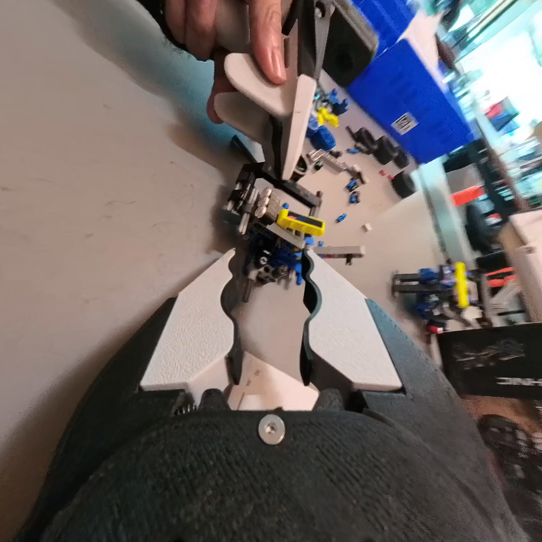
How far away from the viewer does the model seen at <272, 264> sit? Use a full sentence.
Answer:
From where the picture was taken, the model seen at <272, 264> is about 16.0 cm away.
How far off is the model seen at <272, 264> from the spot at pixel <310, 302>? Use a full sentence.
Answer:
The spot at pixel <310, 302> and the model seen at <272, 264> are 6.1 cm apart.
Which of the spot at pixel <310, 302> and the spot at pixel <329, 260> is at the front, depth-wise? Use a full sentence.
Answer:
Weighing the spot at pixel <310, 302> against the spot at pixel <329, 260> for camera distance, the nearer is the spot at pixel <310, 302>.
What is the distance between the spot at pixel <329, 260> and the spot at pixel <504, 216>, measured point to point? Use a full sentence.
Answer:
The 3D distance between the spot at pixel <329, 260> and the spot at pixel <504, 216> comes to 181.8 cm.
